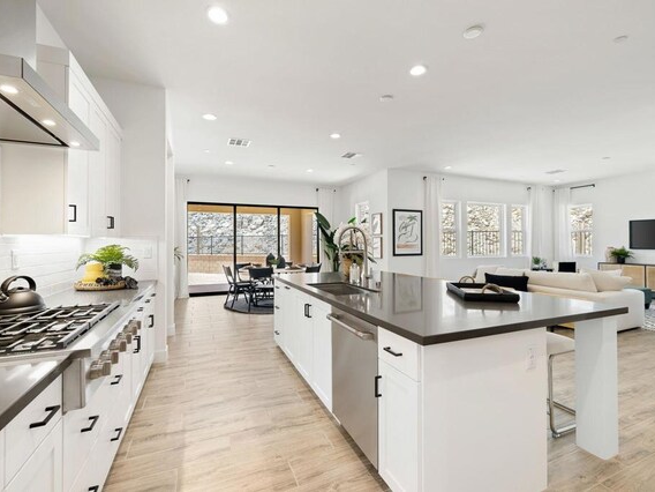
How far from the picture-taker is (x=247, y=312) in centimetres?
598

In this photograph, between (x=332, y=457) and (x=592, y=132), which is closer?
(x=332, y=457)

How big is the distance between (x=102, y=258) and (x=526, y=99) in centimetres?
471

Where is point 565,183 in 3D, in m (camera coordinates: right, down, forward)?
(6.66, -1.75, 8.90)

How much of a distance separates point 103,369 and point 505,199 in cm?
966

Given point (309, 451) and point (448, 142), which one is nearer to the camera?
point (309, 451)

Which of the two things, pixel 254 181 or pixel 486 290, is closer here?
pixel 486 290

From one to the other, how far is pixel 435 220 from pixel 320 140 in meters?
3.87

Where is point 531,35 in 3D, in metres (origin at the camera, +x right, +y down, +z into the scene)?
(1.62, -1.67, 2.53)

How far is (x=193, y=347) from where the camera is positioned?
3.96m

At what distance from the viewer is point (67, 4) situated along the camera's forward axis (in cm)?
222

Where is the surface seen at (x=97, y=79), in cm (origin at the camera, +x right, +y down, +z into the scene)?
(-231, -168, 322)

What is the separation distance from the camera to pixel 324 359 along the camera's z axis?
2326mm

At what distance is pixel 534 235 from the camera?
29.6 ft

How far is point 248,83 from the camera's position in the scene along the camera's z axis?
3345 millimetres

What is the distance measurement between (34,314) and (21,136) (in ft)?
3.10

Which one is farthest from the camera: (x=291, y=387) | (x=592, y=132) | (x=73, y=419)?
(x=592, y=132)

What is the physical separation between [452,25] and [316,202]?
677 centimetres

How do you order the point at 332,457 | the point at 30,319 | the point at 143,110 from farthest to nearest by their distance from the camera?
1. the point at 143,110
2. the point at 332,457
3. the point at 30,319

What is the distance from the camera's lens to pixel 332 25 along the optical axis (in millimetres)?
2438

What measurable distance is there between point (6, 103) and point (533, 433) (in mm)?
2742

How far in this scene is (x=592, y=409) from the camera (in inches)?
72.4

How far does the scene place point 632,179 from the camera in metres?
7.70
